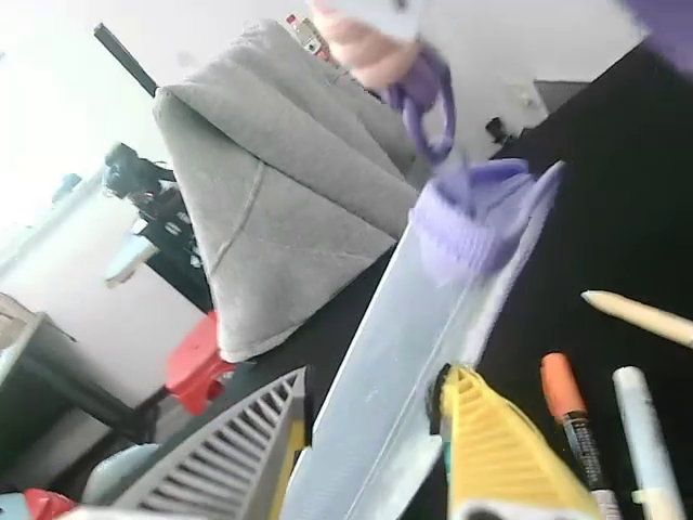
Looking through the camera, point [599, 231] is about 331 millimetres away.
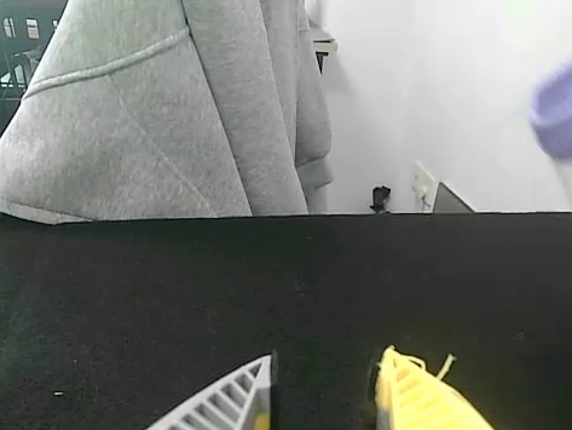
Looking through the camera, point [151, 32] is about 441 millimetres away.
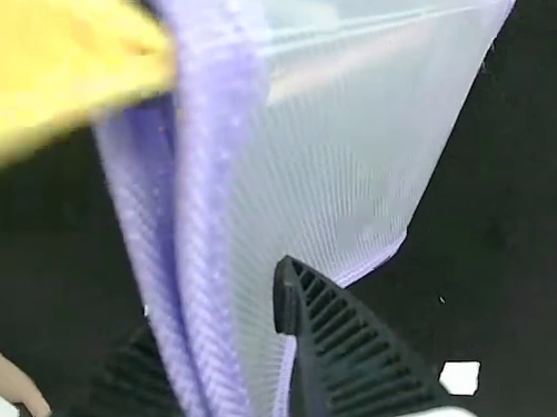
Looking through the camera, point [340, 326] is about 106 millimetres away.
